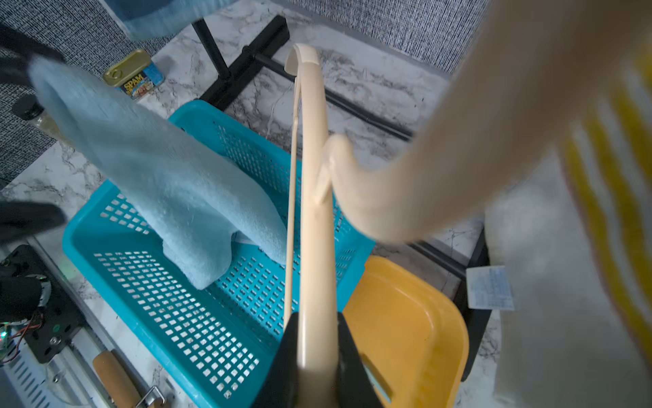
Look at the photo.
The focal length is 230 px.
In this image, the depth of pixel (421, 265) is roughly 35 cm.
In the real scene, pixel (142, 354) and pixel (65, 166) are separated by 40 cm, point to point.
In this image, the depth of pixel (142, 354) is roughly 34 cm.
